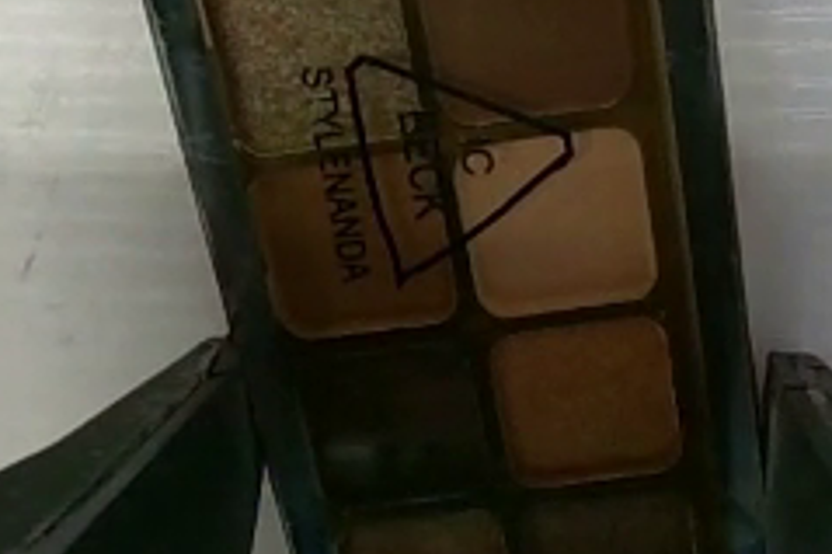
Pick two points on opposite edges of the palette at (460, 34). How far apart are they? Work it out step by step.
Physical span ≈ 5.0 cm
Edge pixels: (171, 76), (705, 0)
Apparent span = √((705 - 171)² + (76 - 0)²) = 539 px
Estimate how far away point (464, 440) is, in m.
0.142
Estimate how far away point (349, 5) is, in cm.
12.6
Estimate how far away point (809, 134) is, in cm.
13.9
